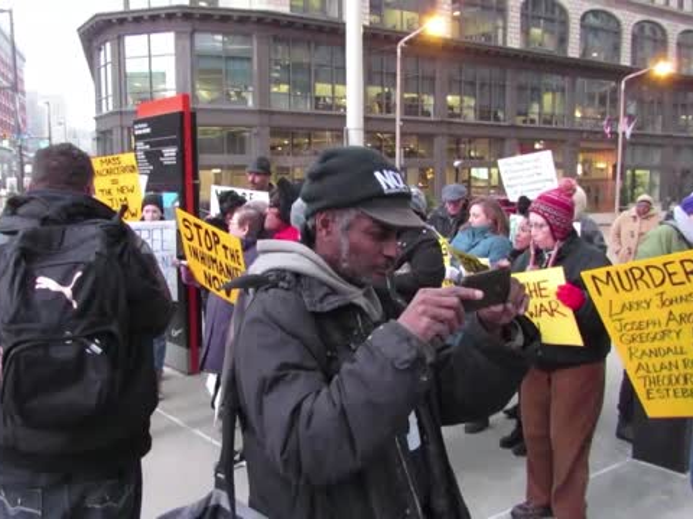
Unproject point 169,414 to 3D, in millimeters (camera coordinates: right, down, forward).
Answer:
(-1649, 1447, 5981)

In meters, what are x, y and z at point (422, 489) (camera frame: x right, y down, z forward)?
(0.19, 0.58, 1.65)

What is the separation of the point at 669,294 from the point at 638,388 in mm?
479

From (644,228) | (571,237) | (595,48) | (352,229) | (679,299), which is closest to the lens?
(352,229)

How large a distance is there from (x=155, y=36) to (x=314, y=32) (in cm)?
777

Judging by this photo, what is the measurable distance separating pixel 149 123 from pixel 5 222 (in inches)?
212

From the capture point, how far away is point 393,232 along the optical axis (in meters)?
1.63

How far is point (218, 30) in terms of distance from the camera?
30.6m

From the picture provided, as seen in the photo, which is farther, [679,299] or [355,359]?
[679,299]

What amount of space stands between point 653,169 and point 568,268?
49.8 meters

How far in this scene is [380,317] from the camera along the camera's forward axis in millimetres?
1658

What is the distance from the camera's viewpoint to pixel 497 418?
607cm

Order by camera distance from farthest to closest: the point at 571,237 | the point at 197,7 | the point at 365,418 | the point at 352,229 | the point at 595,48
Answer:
1. the point at 595,48
2. the point at 197,7
3. the point at 571,237
4. the point at 352,229
5. the point at 365,418

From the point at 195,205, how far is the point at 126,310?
194 inches

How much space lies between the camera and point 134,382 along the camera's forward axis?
250cm

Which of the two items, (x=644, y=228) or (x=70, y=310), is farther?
(x=644, y=228)

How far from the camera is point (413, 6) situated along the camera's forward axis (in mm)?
36075

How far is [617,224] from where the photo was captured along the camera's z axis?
10308 millimetres

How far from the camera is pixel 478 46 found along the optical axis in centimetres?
3768

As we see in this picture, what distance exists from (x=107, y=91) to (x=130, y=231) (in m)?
33.4

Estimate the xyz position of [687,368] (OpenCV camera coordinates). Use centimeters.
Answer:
(150, 48, 298)

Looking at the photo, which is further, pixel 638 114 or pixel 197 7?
pixel 638 114

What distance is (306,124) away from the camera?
32.3 meters
